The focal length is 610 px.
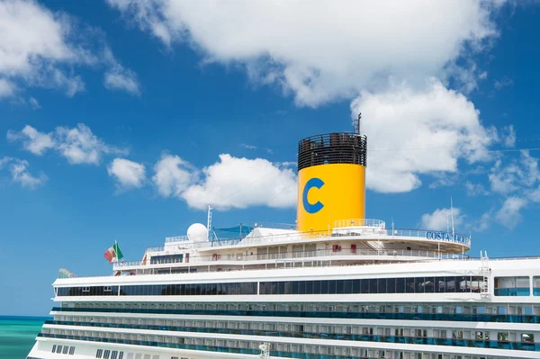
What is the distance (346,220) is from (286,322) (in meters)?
8.36

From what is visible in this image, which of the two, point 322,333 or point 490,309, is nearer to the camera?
point 490,309

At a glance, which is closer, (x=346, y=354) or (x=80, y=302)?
(x=346, y=354)

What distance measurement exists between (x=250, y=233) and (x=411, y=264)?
16744 mm

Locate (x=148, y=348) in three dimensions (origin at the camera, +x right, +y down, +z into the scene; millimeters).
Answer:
(-9010, 12593, 45531)

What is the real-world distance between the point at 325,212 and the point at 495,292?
15.0m

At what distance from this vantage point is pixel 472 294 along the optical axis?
30.2 m

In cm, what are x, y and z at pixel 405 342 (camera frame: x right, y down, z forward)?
(715, 860, 3228)

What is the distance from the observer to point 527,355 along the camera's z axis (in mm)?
28297

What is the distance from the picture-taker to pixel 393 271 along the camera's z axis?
3338cm

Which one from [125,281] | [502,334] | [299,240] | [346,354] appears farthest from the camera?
[125,281]

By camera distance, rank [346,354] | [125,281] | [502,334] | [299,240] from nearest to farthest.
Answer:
[502,334]
[346,354]
[299,240]
[125,281]

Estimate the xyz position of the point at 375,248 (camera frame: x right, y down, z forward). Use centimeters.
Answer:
(668, 438, 3866)

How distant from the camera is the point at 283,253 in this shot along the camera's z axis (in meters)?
42.7

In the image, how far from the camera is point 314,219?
43406 mm

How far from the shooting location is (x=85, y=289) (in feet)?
174

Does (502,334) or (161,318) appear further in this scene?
(161,318)

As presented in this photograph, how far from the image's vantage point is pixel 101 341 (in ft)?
164

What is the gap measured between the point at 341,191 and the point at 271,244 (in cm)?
615

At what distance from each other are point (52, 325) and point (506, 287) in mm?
41153

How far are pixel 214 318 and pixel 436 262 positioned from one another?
16661 millimetres

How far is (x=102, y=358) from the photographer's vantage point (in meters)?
49.9

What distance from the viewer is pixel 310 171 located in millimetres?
44656
